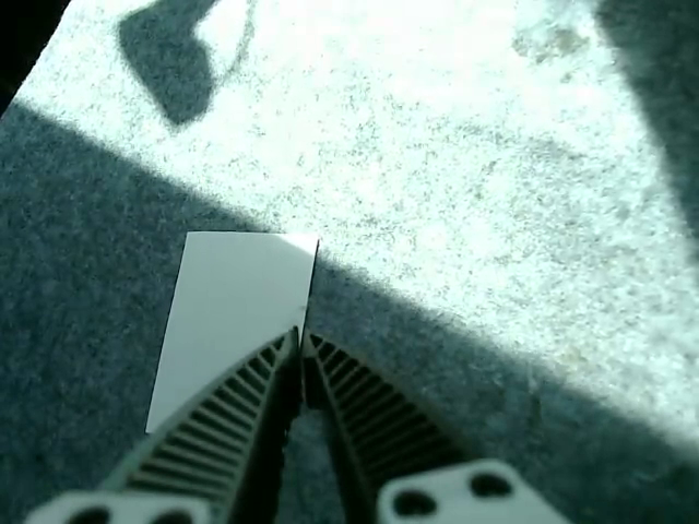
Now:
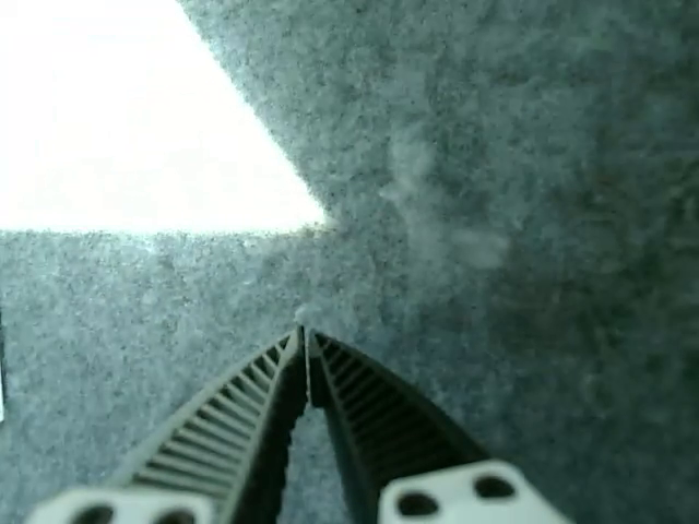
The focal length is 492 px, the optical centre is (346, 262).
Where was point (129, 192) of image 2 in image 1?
[502, 303]
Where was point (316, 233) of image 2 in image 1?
out of view
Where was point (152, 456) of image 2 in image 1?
on the gripper
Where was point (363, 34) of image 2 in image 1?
out of view
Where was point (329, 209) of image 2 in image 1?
out of view
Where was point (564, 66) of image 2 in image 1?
out of view
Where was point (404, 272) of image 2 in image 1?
out of view
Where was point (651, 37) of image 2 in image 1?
out of view
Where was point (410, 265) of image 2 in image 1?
out of view
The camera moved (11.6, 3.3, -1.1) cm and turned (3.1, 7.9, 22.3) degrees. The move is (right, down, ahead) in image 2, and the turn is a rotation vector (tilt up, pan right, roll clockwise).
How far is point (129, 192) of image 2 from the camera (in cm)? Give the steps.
Match in image 1: (502, 303)
Lens distortion: small
With the camera's turn undone = (502, 303) rotated by (-3.1, -7.9, -22.3) degrees = (441, 280)
Shift in x = 441 - 129 = 312 px
Pixels from centre = 441 - 346 = 95 px
Depth = (focal length * move right - pixels from centre * move ahead) / shift = (492 * 11.6 - 95 * (-1.1)) / 312 = (5707.2 - (-104.5)) / 312 = 5811.7 / 312 = 18.6 cm
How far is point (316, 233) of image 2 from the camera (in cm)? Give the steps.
Match in image 1: out of view, so can't triangulate
Depth ~ 16.0 cm
